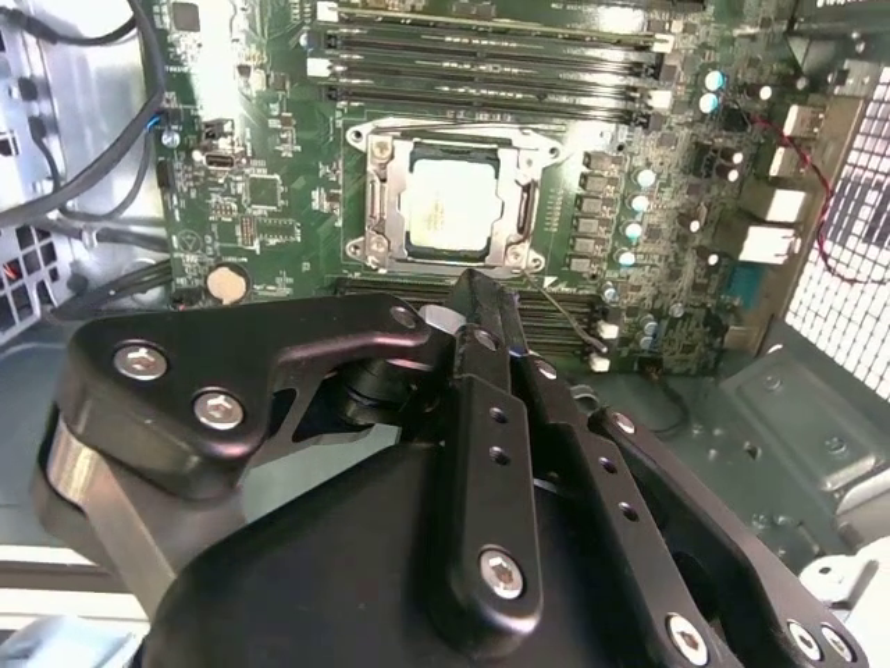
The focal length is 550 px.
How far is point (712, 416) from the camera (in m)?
0.272
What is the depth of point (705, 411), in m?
0.280
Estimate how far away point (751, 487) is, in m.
0.232
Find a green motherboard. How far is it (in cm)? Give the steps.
Pixel: (561, 146)
Endpoints: (160, 187), (741, 187)
Apparent span = 741 - 160 = 581 px
Actual span ~ 28.7 cm
Depth = focal length * actual span / apparent span = 550 * 28.7 / 581 = 27.2 cm
